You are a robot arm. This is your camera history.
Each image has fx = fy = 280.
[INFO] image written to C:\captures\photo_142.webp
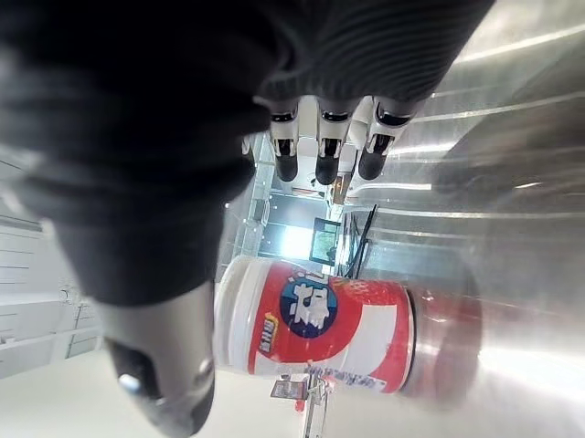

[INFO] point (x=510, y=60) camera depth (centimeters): 11.0
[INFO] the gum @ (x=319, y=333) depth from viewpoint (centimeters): 11.8
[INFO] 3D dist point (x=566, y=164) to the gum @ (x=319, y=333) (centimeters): 10.1
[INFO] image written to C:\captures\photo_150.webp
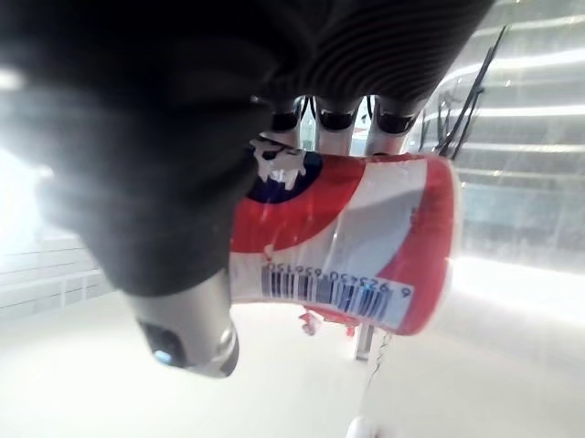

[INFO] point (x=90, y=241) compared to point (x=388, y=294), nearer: point (x=90, y=241)
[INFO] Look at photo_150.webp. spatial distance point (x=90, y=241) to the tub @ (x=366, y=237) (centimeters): 8.5
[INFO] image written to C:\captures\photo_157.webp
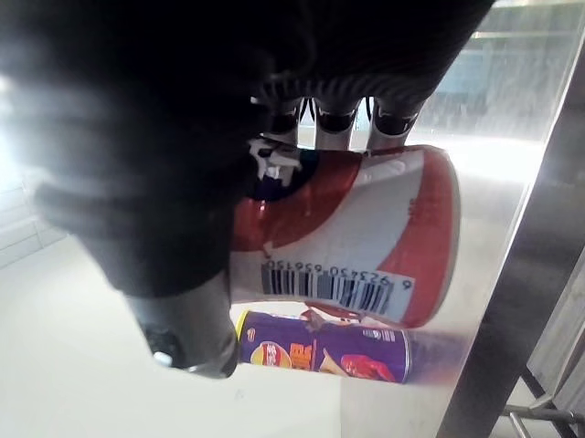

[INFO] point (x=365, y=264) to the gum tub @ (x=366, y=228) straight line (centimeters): 1.4
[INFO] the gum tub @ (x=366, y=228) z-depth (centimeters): 10.2
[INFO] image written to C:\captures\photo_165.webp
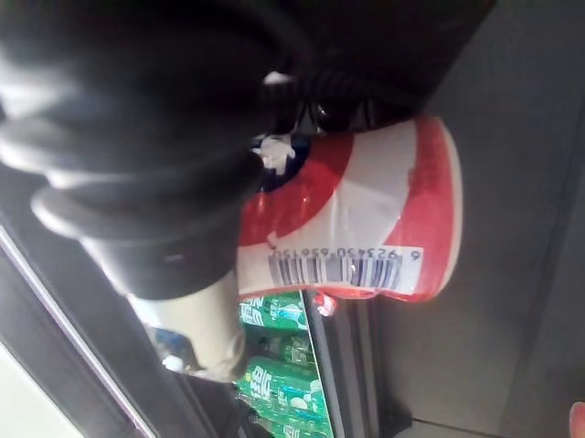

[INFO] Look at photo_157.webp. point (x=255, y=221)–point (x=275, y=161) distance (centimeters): 2.4
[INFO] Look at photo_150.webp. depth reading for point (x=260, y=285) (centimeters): 10.6
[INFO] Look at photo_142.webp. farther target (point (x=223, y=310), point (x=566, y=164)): point (x=223, y=310)
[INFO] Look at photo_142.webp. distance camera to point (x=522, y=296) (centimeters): 9.1
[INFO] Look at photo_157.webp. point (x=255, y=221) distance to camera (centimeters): 10.1
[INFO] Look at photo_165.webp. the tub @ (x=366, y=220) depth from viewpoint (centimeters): 12.3
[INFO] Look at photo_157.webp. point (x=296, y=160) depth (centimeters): 10.4
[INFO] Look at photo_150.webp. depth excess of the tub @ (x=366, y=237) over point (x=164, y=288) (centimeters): 3.2
